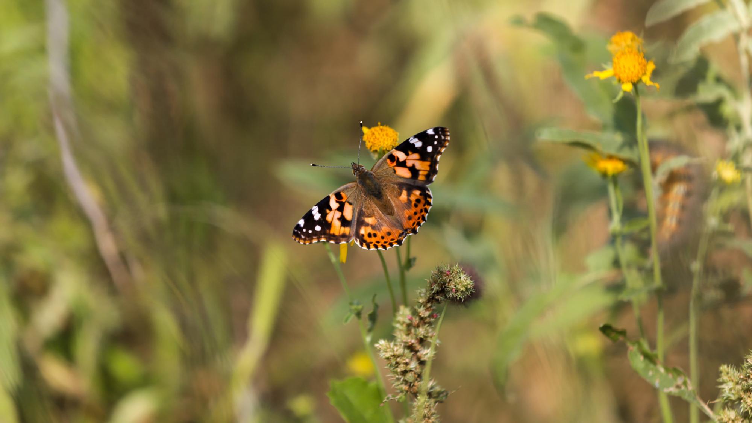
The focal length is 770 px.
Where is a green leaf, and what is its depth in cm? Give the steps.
Location: (655, 369)
Edges: (601, 326), (713, 416)
Apparent span = sqrt((713 - 601)**2 + (416 - 326)**2) = 144 px
Physical span ~ 4.7 cm
Distance = focal length * physical span / apparent span = 770 * 4.7 / 144 = 25.1 cm
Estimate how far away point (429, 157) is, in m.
0.31
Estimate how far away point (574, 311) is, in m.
0.34
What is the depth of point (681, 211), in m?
0.33
